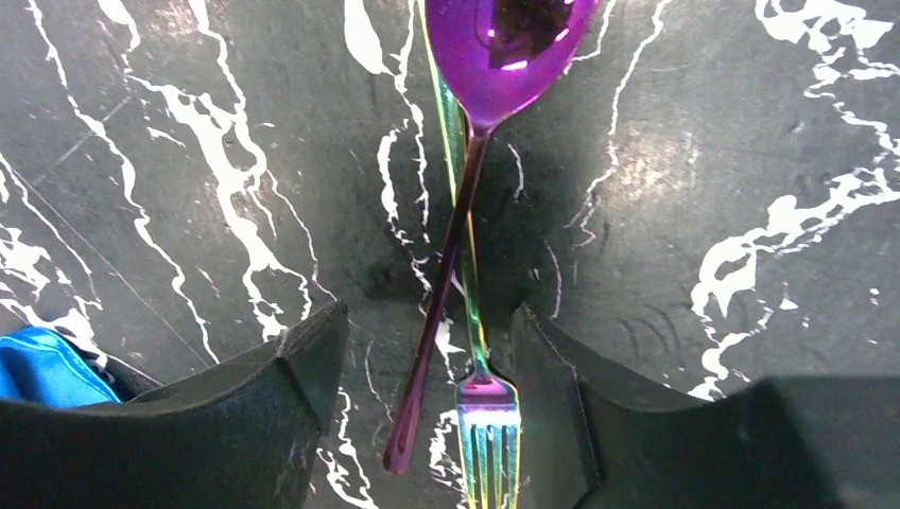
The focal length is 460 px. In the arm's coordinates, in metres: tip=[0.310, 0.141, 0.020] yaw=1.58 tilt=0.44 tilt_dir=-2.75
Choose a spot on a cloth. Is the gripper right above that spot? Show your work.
Cloth: at (48, 376)
Going straight down, the gripper lands at: (431, 301)
Offset right in the image: about -0.167 m
Offset up in the image: about -0.051 m
Image right, in the arm's axes = (cos(yaw), sin(yaw)) = (cos(1.58), sin(1.58)) = (-0.009, 1.000)
Image up, in the arm's axes = (-sin(yaw), cos(yaw)) = (-1.000, -0.009)
Move = offset right * image right + offset up * image up = -0.167 * (-0.009, 1.000) + (-0.051) * (-1.000, -0.009) = (0.053, -0.167) m
Goal = tip + move = (0.310, 0.141) + (0.053, -0.167) = (0.363, -0.026) m
Distance to move = sqrt(0.053^2 + (-0.167)^2) = 0.175 m
Lined up (within 0.02 m)? 0.175 >= 0.02, so no
